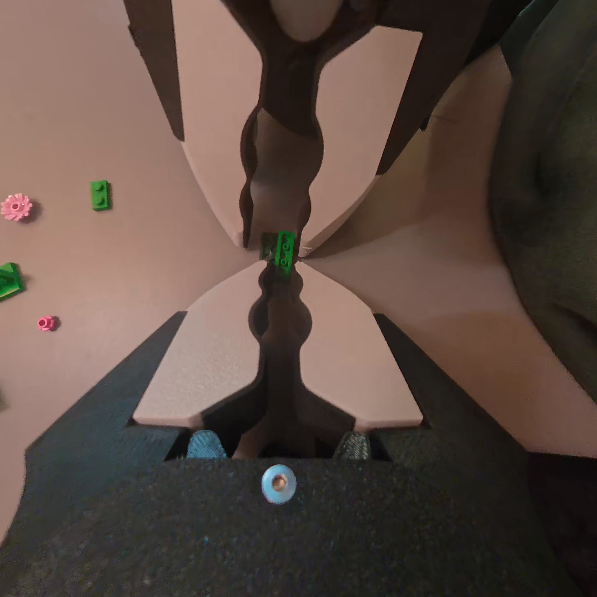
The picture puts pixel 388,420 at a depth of 2.6 in.
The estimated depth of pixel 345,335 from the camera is 3.4 in.
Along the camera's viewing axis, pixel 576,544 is 4.7 in out.
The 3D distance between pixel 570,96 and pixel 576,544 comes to 7.2 in.
